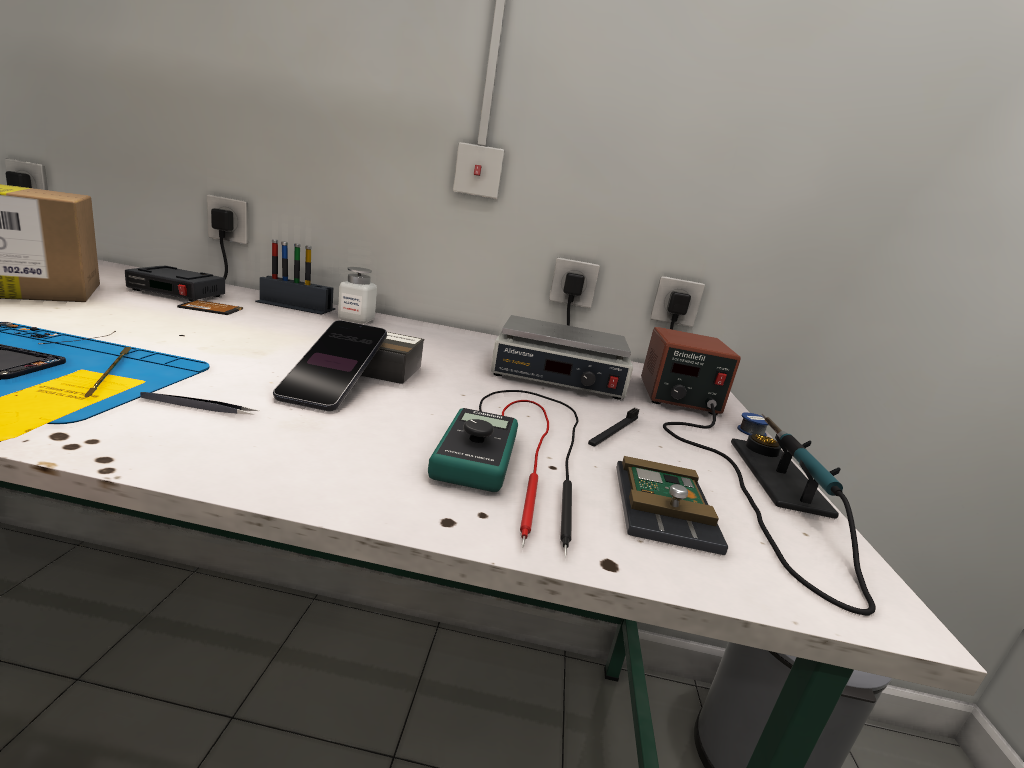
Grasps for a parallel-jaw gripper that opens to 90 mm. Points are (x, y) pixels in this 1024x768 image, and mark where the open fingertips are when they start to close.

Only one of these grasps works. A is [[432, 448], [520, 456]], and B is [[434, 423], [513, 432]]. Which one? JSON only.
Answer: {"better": "A", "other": "off_balance"}

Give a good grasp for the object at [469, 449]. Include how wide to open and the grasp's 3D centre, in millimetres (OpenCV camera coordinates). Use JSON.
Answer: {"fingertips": [[434, 443], [520, 460]], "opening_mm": 89, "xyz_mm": [-35, 69, 511]}

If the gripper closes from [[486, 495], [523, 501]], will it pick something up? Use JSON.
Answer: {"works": false, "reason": "finger_hits_object"}

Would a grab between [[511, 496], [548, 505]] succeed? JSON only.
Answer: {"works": true}

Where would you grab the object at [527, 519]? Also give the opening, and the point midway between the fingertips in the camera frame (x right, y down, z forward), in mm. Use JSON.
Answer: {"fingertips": [[512, 504], [544, 511]], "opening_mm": 29, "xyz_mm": [14, 108, 440]}

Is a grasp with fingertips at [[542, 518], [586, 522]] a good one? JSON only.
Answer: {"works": true}

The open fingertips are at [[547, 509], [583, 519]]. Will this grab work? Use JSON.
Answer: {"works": true}

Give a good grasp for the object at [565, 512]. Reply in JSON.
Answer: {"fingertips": [[548, 512], [582, 518]]}

